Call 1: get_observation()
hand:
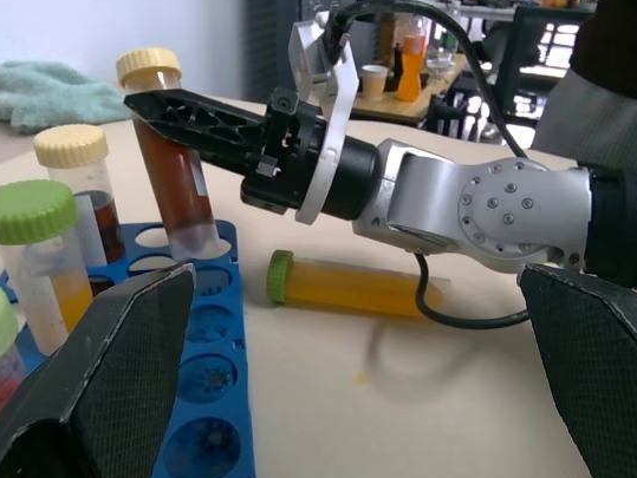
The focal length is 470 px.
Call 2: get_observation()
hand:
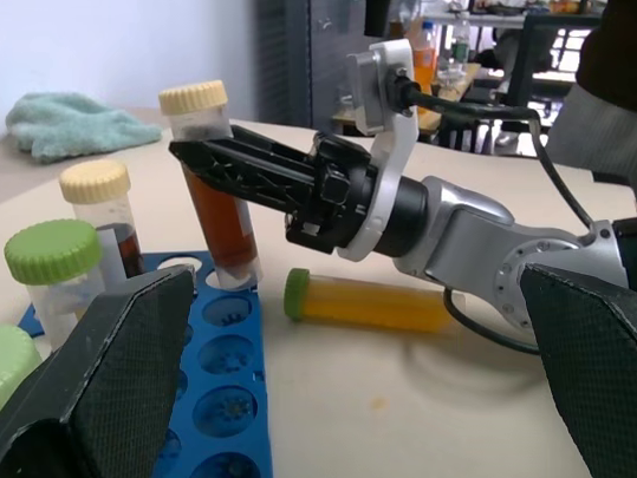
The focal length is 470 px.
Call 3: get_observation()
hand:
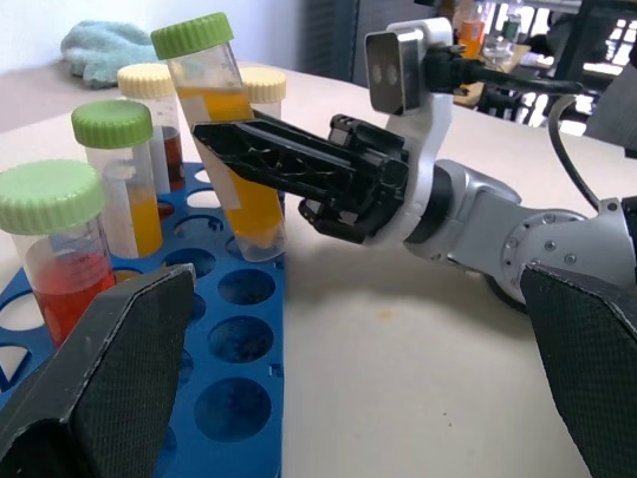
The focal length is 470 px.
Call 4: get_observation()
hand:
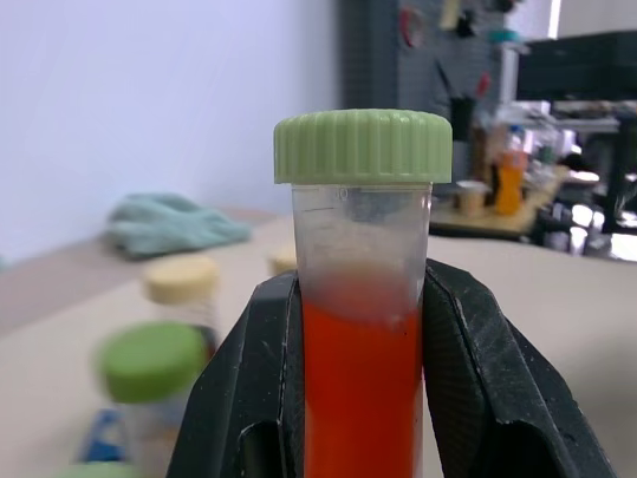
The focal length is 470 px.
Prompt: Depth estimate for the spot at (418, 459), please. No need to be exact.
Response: 0.09 m

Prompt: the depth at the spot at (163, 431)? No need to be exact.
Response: 0.15 m

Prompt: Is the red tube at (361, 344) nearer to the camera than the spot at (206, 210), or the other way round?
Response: The red tube at (361, 344)

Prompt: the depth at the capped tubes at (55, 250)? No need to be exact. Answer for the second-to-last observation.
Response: 0.15 m

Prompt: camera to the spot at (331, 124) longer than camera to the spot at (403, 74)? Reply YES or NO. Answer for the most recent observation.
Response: NO

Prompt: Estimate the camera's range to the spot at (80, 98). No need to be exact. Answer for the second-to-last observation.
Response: 0.57 m

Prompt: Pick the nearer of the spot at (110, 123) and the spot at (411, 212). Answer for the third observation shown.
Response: The spot at (110, 123)

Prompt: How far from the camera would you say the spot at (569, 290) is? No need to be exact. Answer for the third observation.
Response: 0.08 m

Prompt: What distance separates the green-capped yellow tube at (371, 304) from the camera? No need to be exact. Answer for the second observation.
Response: 0.30 m

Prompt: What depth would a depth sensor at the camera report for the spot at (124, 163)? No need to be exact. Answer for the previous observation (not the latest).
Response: 0.21 m

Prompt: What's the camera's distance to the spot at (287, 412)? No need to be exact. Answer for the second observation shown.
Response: 0.25 m

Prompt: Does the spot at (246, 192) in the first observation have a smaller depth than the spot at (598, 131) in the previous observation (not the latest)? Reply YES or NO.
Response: YES

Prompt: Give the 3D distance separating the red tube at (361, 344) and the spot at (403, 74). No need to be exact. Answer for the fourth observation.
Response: 1.05 m

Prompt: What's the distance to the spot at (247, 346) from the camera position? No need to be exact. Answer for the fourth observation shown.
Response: 0.07 m

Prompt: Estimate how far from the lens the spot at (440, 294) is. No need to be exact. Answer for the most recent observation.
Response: 0.08 m

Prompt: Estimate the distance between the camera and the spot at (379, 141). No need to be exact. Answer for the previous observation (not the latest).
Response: 0.23 m

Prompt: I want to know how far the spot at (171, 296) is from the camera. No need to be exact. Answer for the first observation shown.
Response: 0.09 m

